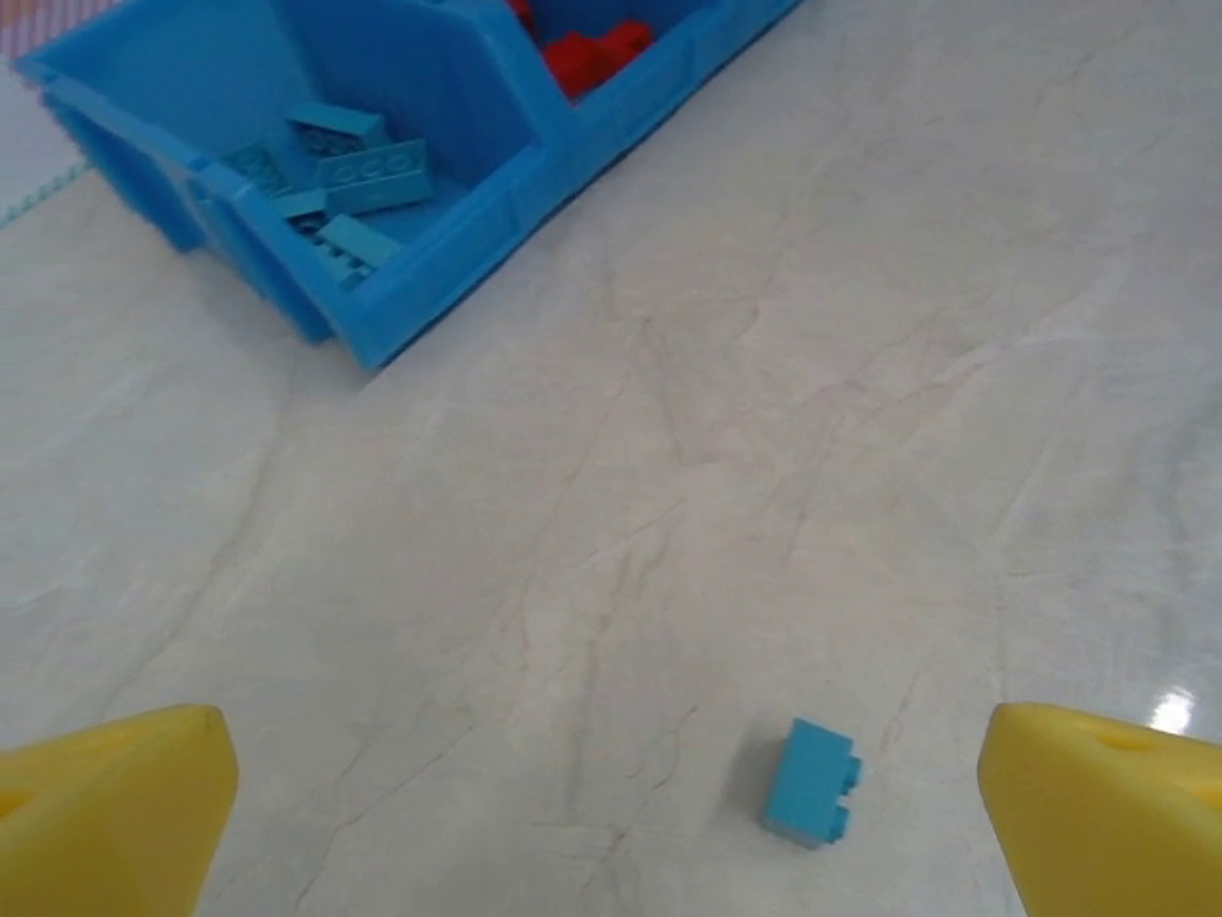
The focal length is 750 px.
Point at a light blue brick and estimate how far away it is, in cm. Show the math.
Location: (812, 782)
Edge pixels: (797, 840), (833, 732)
Apparent size = √((833 - 797)² + (840 - 732)²) = 114 px
Actual size ≈ 3.5 cm
Distance from the camera = focal length × actual size / apparent size = 750 × 3.5 / 114 = 23.0 cm
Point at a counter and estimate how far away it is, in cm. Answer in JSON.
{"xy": [764, 383], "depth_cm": 35.1}
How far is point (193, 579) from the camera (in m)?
0.332
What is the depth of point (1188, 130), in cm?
40.7
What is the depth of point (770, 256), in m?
0.394
